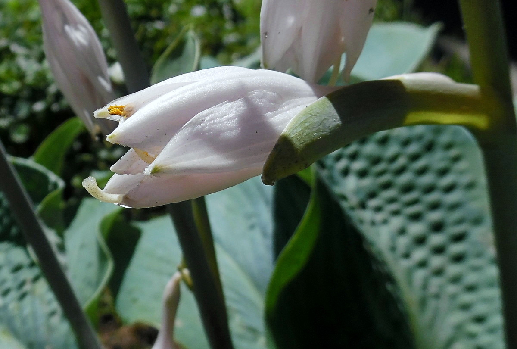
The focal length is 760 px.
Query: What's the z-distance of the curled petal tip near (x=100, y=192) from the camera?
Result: 123mm
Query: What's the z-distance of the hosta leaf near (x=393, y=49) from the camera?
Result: 362mm
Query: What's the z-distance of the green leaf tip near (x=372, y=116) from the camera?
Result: 124mm
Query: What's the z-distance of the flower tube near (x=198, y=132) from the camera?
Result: 117mm
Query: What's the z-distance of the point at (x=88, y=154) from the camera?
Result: 440mm
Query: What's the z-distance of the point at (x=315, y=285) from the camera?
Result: 239mm
